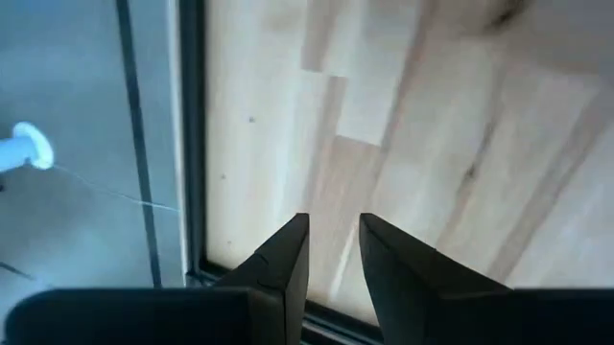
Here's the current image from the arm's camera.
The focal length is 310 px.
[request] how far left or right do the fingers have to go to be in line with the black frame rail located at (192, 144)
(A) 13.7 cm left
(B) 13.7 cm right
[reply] A
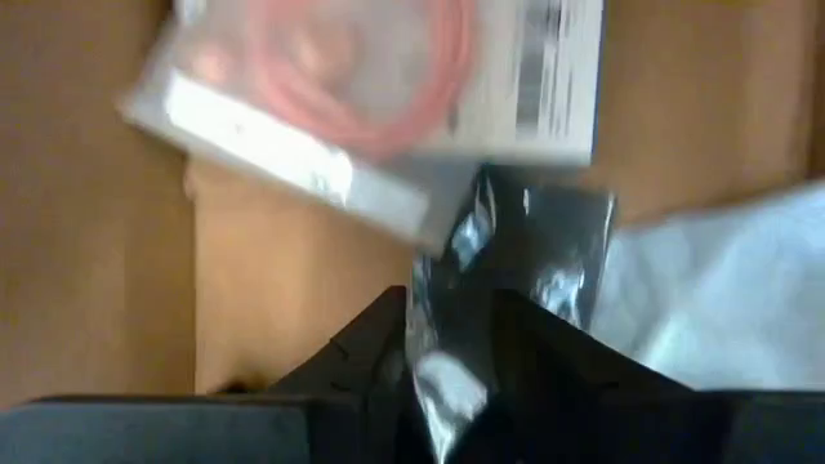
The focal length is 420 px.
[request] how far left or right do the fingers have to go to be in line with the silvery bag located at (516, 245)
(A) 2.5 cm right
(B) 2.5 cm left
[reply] A
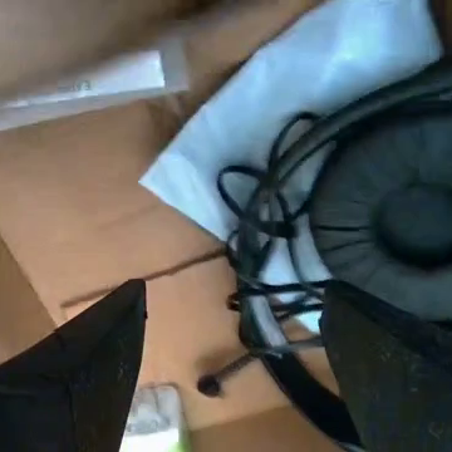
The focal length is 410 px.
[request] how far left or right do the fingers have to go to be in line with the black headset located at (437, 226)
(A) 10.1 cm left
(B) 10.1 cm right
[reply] B
